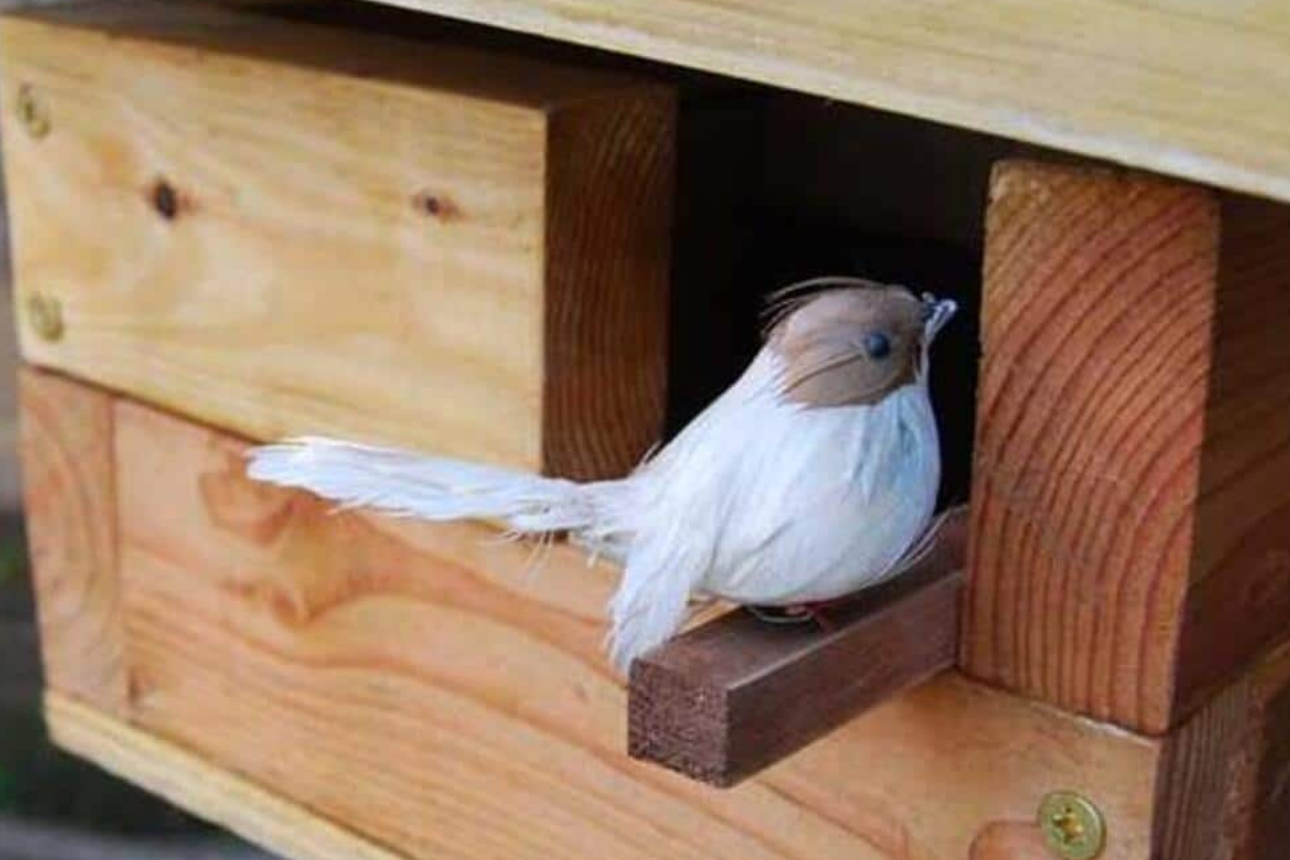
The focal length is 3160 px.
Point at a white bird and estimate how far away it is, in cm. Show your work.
Position in the image: (721, 480)
Edges: (250, 476), (932, 434)
Size in the image = sqrt((932 - 250)^2 + (476 - 434)^2) = 683 px
Actual size ≈ 13.3 cm
Distance = focal length * actual size / size in the image = 3160 * 13.3 / 683 = 61.5 cm
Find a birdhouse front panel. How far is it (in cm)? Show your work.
Position in the image: (342, 226)
Edges: (4, 139), (665, 309)
Size in the image = sqrt((665 - 4)^2 + (309 - 139)^2) = 683 px
Actual size ≈ 15.7 cm
Distance = focal length * actual size / size in the image = 3160 * 15.7 / 683 = 72.6 cm
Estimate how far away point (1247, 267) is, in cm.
60.3
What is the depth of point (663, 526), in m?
0.619
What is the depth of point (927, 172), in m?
0.792
